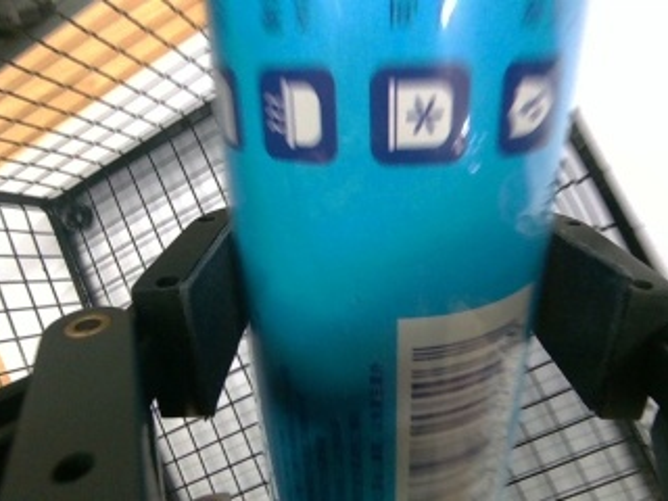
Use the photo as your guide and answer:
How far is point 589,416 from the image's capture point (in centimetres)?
17.4

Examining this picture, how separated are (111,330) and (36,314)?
0.185 m

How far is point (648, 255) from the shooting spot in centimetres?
17.0

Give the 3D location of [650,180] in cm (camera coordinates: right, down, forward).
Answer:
(12.3, -2.7, 17.0)

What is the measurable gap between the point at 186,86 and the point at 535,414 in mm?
204

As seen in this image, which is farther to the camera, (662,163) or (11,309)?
(11,309)

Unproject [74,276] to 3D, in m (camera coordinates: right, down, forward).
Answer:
(-0.127, 0.013, 0.227)

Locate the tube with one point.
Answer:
[391,259]

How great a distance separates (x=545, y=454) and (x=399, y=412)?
0.145 meters

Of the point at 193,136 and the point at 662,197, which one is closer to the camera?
the point at 662,197

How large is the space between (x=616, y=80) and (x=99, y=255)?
243 millimetres

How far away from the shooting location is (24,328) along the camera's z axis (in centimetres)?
22.3

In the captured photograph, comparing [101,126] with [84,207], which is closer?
[101,126]

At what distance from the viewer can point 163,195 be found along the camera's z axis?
0.219m

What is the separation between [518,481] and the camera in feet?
0.600

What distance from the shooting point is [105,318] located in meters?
0.074

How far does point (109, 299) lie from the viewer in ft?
0.734

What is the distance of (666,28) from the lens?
16.8cm
